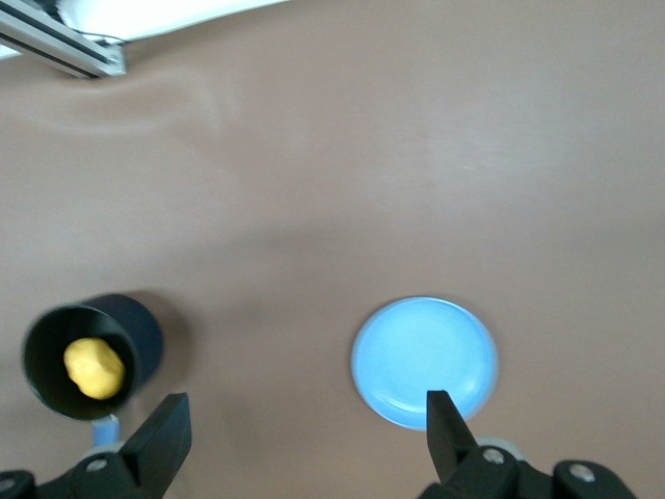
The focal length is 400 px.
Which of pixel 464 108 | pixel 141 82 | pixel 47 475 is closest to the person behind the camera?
pixel 464 108

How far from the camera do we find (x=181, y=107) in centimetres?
58.2

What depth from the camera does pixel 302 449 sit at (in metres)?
0.64

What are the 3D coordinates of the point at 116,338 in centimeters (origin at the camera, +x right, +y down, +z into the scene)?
(-34.4, 13.8, 63.0)

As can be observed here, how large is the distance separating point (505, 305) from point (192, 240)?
47.2 centimetres

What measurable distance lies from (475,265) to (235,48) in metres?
0.46

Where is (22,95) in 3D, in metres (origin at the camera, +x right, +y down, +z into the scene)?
(-0.473, -0.236, 0.602)

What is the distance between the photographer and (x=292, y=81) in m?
0.56

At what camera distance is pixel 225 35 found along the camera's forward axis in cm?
56.2

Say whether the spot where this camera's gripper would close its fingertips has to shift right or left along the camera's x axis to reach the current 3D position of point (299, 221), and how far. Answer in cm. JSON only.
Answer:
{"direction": "left", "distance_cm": 4.1}

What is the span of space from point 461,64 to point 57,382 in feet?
2.39

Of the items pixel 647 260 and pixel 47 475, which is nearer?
pixel 647 260

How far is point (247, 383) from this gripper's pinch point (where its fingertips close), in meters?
0.51

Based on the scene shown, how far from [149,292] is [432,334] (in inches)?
17.29

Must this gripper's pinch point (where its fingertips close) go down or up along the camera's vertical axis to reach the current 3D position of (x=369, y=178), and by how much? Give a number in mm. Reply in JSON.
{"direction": "up", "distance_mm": 163}

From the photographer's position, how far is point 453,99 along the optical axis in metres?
0.55

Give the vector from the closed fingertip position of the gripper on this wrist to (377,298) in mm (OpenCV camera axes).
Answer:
(74, 11, 430)

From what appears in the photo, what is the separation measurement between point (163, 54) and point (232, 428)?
58.0 cm

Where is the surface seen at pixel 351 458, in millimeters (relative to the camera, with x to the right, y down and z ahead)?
(26, 329, 634)

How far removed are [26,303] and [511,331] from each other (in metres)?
0.76

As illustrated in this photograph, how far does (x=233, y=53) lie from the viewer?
0.56 meters

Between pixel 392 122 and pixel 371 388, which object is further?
pixel 371 388

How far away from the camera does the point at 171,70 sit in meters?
0.58

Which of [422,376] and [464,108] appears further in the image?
[422,376]

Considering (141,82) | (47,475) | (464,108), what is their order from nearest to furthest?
(464,108)
(141,82)
(47,475)

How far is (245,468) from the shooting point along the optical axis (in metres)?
0.65

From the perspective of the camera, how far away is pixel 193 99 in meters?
0.58
